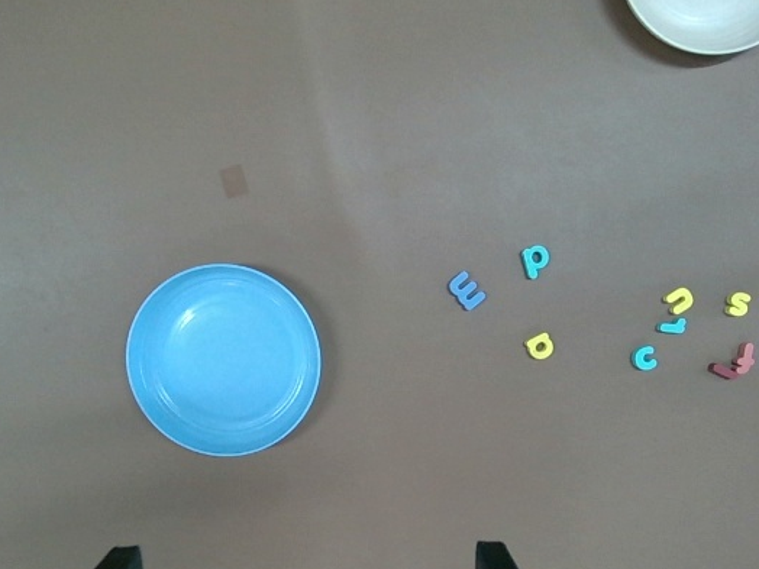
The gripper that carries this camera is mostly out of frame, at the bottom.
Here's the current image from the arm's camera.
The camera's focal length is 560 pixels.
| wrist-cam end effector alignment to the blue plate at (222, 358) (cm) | left by 12.2; up by 0.8 |
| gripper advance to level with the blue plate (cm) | 42.6 |
